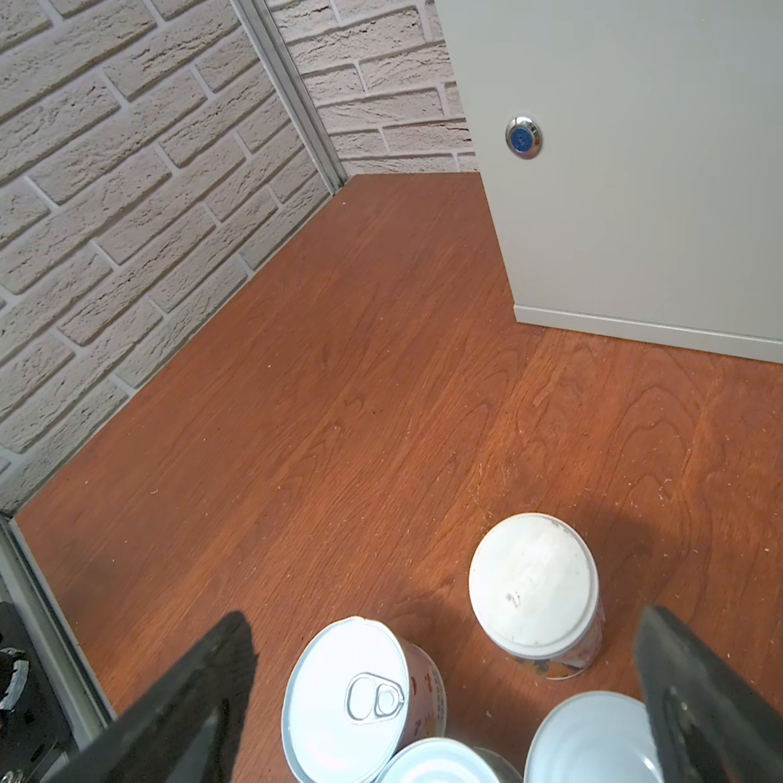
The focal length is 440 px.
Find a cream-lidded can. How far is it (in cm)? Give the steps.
Pixel: (532, 569)
Edge pixels: (523, 513), (546, 677)
Size in the image = sqrt((546 - 523)^2 + (677 - 513)^2) = 166 px
Real size: about 8.8 cm
Distance from the camera = focal length * real size / size in the image = 440 * 8.8 / 166 = 23.3 cm
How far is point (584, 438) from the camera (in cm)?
34.6
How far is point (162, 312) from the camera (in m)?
0.698
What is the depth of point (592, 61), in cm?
24.9
